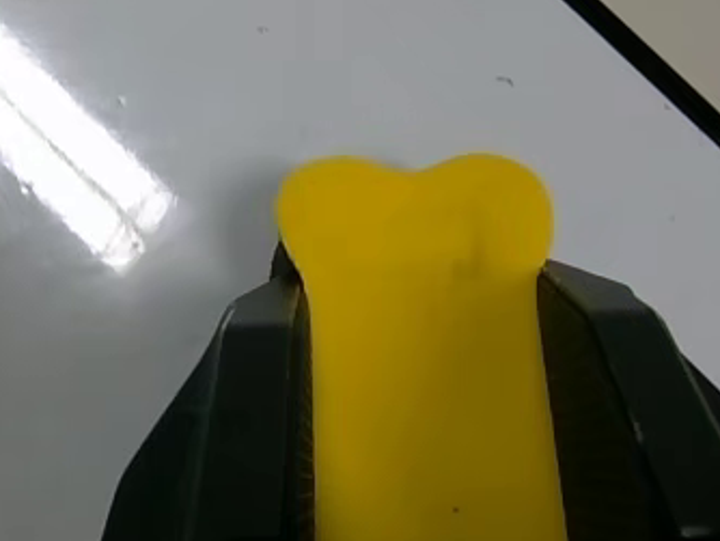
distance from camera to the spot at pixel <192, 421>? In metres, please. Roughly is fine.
Depth: 0.07 m.
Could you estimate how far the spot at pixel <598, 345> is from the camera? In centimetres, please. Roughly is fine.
Roughly 8 cm from the viewpoint.
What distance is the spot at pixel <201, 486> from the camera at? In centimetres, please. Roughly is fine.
It's roughly 7 cm from the lens.
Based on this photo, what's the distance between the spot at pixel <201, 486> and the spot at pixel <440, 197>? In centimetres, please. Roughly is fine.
Around 5 cm.
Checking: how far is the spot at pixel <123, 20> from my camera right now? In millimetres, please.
That's 114 mm.
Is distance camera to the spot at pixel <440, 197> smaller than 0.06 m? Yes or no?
no
